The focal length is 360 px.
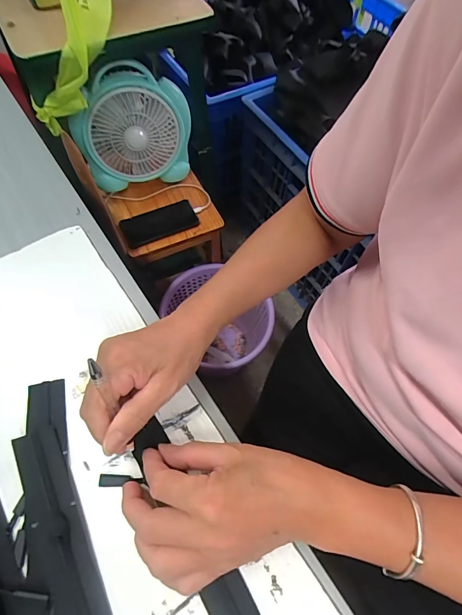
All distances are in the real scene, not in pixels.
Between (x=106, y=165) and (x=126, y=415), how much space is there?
0.67 m

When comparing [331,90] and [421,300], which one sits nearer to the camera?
[421,300]

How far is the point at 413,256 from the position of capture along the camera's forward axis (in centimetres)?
24.4

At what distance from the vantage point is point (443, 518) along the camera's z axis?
0.26 m

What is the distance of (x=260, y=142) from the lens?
958 mm

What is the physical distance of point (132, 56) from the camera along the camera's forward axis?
64.1cm

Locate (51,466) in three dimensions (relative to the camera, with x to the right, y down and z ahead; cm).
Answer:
(-14.2, 12.6, 28.7)

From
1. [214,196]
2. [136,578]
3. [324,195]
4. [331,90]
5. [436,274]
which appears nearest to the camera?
[436,274]

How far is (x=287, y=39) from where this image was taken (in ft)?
4.00

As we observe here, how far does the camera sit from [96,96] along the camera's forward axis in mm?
671

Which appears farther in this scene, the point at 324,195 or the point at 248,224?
the point at 248,224

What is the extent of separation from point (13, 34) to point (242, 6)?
3.027 ft

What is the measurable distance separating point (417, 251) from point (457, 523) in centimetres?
19.6

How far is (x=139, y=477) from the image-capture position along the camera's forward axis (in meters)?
0.29

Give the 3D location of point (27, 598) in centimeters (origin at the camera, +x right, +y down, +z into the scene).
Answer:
(-13.9, 20.0, 24.8)

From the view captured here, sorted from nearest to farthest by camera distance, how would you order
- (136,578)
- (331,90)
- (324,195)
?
1. (136,578)
2. (324,195)
3. (331,90)

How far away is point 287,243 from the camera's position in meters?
0.37

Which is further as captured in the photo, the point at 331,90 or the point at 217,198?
the point at 217,198

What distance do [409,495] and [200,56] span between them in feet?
3.43

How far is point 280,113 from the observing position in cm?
88.8

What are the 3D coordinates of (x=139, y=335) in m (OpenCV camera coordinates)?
(-0.074, 0.023, 0.292)

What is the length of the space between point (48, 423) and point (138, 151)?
63.8 centimetres

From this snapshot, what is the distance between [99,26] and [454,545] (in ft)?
2.57
